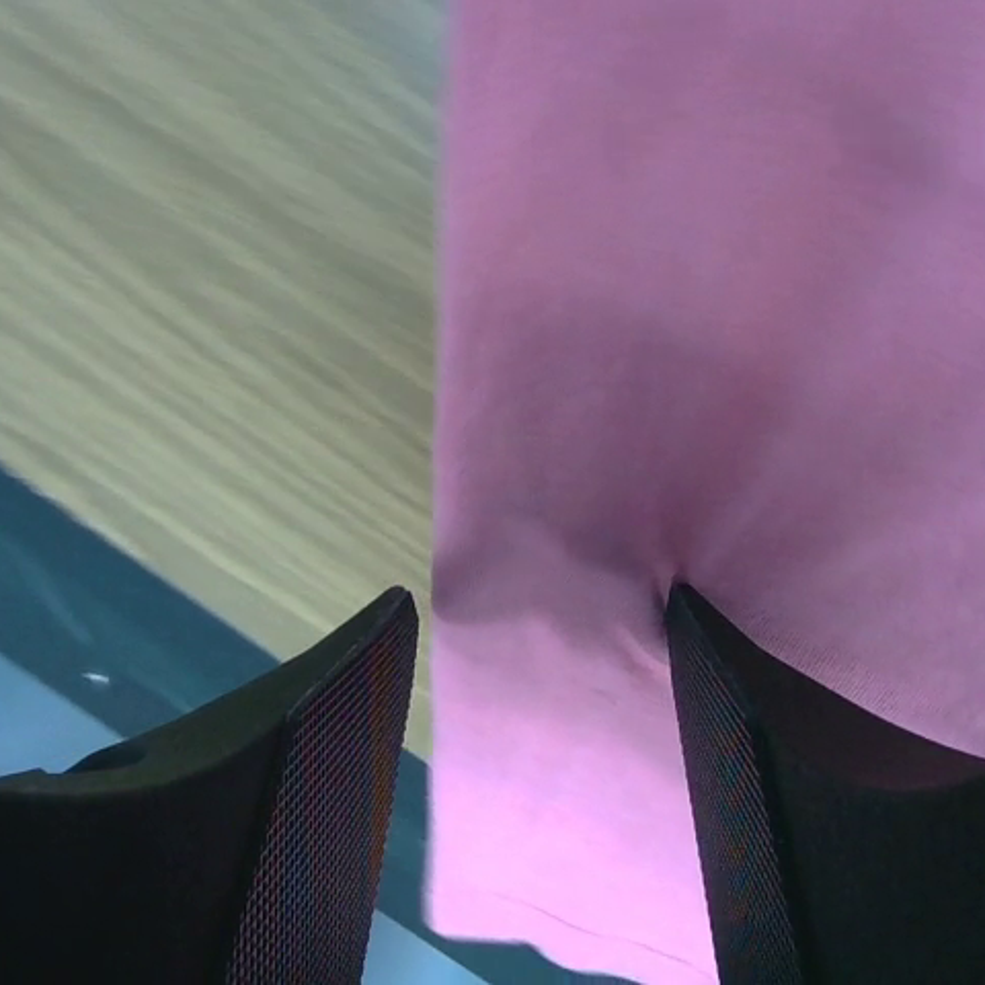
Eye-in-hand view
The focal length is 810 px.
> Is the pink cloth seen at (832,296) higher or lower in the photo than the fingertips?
The pink cloth seen at (832,296) is higher in the photo.
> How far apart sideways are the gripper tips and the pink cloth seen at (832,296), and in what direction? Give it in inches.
Approximately 1.6 in right.
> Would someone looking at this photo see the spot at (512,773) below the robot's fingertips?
Yes.
